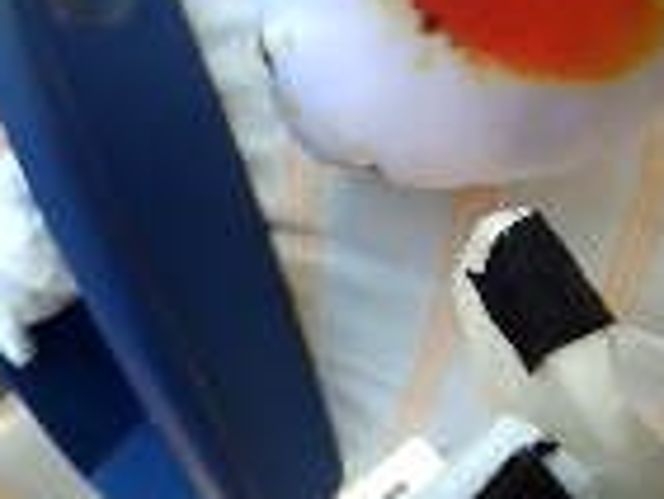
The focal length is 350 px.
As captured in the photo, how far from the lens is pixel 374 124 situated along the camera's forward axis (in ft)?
0.236

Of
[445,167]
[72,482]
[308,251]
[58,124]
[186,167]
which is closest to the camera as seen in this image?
[58,124]

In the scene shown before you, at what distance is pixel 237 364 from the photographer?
12.1cm

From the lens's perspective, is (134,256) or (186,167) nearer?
(134,256)

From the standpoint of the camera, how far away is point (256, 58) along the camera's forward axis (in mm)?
127

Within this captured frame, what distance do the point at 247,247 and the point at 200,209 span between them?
0.029 m

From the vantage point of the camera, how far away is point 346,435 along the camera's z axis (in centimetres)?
20.7

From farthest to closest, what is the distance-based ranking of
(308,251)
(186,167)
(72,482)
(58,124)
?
(72,482)
(308,251)
(186,167)
(58,124)

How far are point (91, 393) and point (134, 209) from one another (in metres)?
0.261

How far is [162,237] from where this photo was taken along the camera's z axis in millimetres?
93

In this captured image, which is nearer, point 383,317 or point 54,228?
point 54,228

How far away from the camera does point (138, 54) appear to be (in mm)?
91

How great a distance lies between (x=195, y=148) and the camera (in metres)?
0.113

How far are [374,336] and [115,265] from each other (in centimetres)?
12.7

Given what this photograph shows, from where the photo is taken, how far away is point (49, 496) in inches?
85.09

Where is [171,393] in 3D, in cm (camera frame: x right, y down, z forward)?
(-3.7, 3.5, 7.6)

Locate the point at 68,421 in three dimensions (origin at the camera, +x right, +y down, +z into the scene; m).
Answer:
(-0.213, 0.149, 0.222)

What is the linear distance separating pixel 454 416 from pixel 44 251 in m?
0.211

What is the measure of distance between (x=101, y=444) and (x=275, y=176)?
292mm

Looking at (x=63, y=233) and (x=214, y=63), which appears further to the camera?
(x=214, y=63)

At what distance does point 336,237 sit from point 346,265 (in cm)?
1.3

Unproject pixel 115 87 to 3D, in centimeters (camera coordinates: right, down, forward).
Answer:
(-5.7, -4.7, 8.1)

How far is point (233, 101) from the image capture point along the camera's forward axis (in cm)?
13.6
